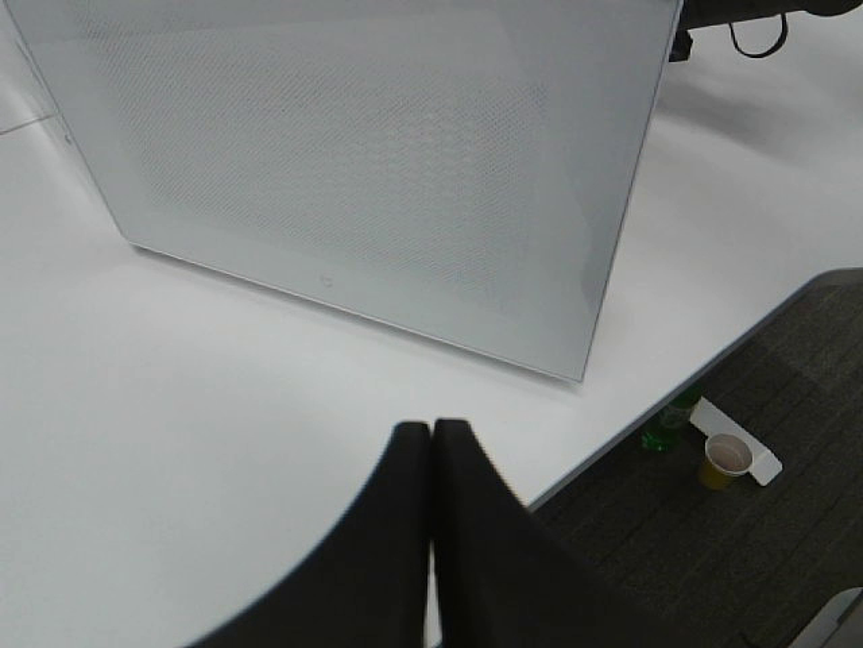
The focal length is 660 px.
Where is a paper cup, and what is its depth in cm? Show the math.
Pixel: (726, 452)
Endpoints: (720, 488), (733, 434)
Span in the image = sqrt((733 - 720)^2 + (488 - 434)^2) = 56 px
Real span ≈ 9.5 cm
Depth = focal length * real span / span in the image = 660 * 9.5 / 56 = 112.0 cm
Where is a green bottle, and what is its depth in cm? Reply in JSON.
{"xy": [661, 432], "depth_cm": 119.1}
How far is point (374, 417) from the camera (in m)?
0.413
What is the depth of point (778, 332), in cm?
138.8
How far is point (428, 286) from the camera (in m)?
0.389
